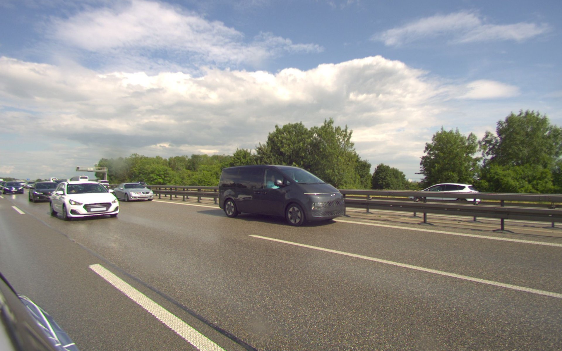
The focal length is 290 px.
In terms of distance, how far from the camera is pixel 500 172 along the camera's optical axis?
28.8 meters

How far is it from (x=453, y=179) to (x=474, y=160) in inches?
126

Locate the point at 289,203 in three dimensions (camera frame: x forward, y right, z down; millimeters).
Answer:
(8993, 383, 863)

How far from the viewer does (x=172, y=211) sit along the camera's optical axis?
14.1 metres

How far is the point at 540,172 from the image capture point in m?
26.8

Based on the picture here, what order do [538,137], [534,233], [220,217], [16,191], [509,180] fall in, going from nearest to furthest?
[534,233] < [220,217] < [509,180] < [538,137] < [16,191]

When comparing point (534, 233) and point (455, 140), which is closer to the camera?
point (534, 233)

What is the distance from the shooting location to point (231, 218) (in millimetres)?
11104

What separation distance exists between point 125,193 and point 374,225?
1745 cm

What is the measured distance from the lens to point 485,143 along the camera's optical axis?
108ft

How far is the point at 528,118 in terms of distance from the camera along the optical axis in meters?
30.1

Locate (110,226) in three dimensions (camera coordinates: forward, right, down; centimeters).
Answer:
(925, -526, 160)

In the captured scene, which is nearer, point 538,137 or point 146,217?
point 146,217

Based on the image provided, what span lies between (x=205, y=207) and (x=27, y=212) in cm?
854

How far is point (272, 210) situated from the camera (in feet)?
31.5

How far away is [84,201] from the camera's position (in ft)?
36.6

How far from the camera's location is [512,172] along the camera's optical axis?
27.2 meters

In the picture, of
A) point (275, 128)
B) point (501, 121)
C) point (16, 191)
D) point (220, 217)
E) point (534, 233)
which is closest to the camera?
point (534, 233)

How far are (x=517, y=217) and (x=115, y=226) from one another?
11474 mm

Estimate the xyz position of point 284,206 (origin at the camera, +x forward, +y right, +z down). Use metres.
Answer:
(9.18, 0.25, 0.96)

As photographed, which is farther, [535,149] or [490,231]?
[535,149]

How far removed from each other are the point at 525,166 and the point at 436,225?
27230 mm

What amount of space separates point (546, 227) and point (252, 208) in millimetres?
9044
